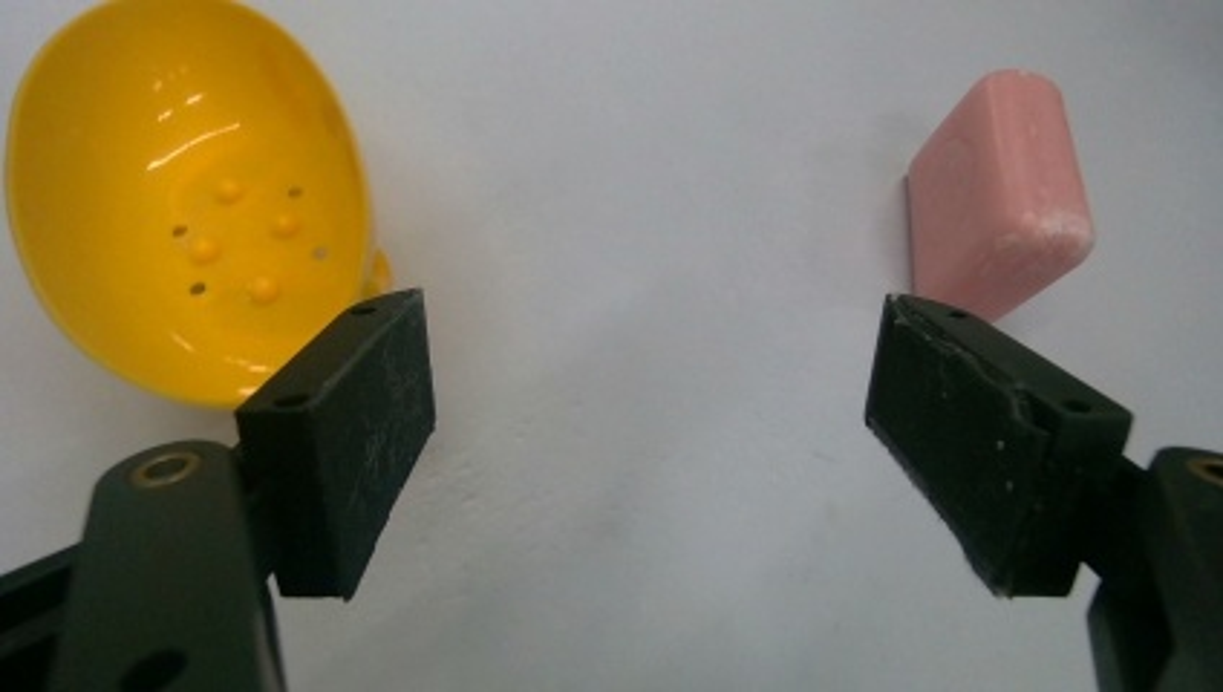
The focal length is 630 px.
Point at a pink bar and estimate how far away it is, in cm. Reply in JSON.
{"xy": [999, 194], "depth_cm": 18.8}
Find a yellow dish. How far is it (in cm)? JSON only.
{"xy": [180, 194], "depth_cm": 17.7}
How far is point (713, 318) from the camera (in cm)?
21.1
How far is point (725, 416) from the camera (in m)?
0.195
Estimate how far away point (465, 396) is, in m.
0.188
